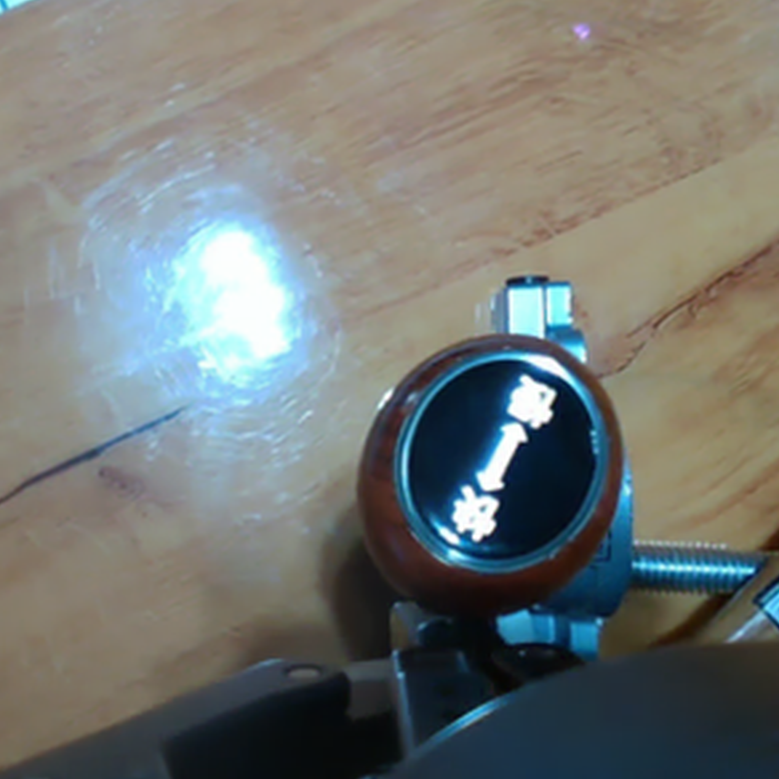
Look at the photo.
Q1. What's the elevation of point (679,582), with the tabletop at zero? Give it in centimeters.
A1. 1.7

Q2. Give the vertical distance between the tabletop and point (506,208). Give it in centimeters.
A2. 0.0

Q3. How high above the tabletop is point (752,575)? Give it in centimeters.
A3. 2.7

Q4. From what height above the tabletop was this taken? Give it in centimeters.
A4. 45.2

